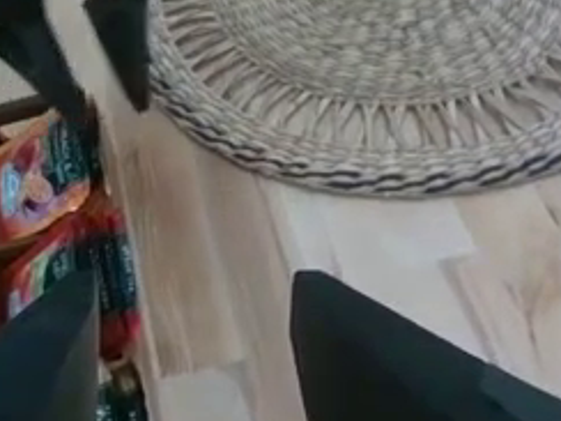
Question: What's farther from the viewpoint: the point at 104,364 or the point at 251,104?
Answer: point at 251,104

Question: Which is at less depth: the point at 155,366 or the point at 88,330?
Answer: point at 88,330

Question: Measure the point at 251,104 to the point at 155,366, straight line. (in inches) A rough figure will do. Number only.
Answer: 7

